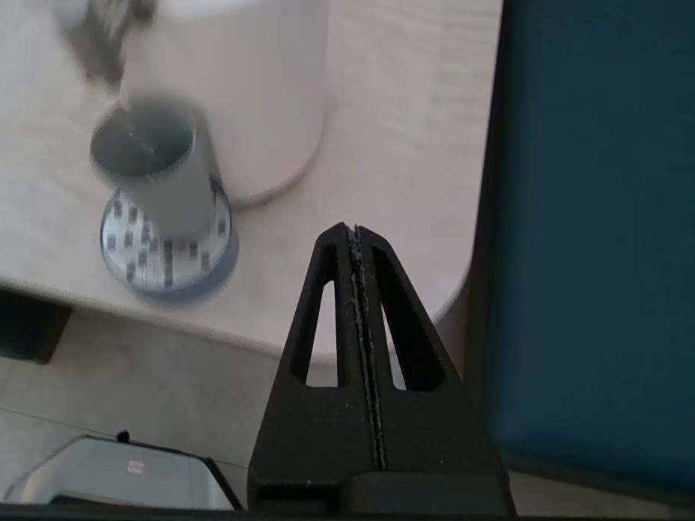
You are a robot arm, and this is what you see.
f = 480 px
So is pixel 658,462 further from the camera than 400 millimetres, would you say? Yes
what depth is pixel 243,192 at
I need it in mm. 463 millimetres
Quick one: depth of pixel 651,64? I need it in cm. 98.8 centimetres
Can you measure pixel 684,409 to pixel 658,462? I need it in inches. 3.4 inches
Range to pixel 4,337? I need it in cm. 88.6 centimetres
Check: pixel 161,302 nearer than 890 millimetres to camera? Yes
